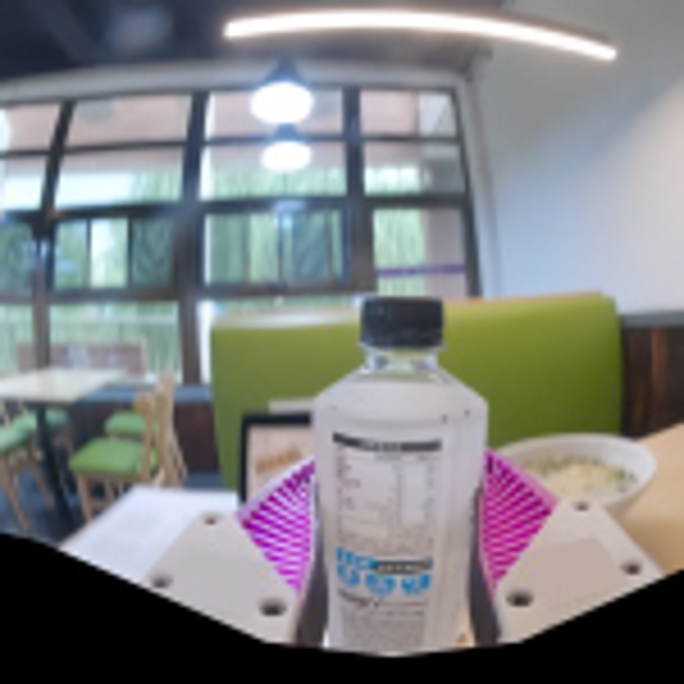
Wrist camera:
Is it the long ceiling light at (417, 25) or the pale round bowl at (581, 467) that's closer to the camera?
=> The pale round bowl.
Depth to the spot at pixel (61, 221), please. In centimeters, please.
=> 257.0 cm.
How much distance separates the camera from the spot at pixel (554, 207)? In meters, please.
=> 1.882 m.
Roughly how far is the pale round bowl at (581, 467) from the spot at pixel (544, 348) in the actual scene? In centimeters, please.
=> 78.3 cm.
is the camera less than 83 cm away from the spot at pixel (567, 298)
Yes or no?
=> No.
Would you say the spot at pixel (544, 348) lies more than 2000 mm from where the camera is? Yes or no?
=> No.
